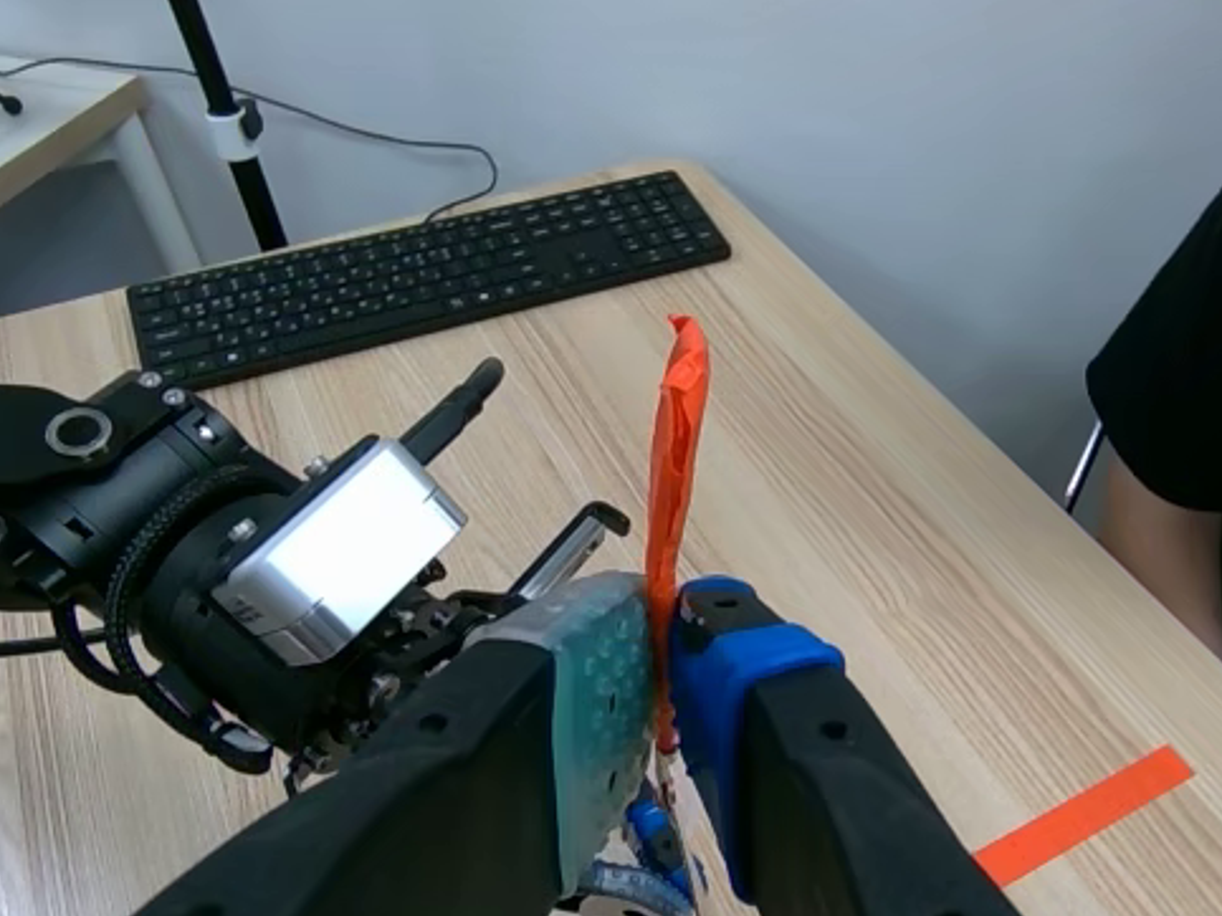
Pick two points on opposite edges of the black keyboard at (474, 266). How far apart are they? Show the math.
Real span ≈ 41.6 cm
Edges: (140, 343), (705, 214)
Apparent span = √((705 - 140)² + (343 - 214)²) = 580 px
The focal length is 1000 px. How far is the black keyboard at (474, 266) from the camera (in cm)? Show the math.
Depth = focal length × real span / apparent span = 1000 × 41.6 / 580 = 71.7 cm
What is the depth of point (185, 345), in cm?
66.0
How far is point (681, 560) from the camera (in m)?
0.576
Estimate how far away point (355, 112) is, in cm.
90.6
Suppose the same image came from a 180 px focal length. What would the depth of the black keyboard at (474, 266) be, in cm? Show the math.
Depth = focal length × real span / apparent span = 180 × 41.6 / 580 = 12.9 cm
